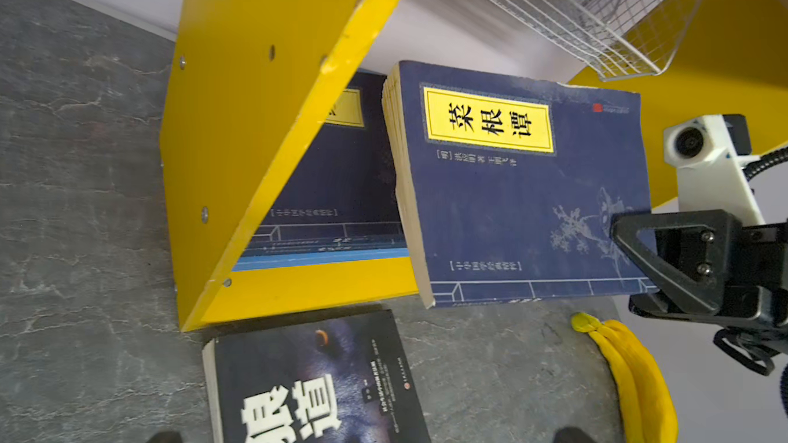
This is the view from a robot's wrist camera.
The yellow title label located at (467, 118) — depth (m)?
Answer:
0.229
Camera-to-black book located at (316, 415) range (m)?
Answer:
0.362
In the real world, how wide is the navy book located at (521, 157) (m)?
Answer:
0.131
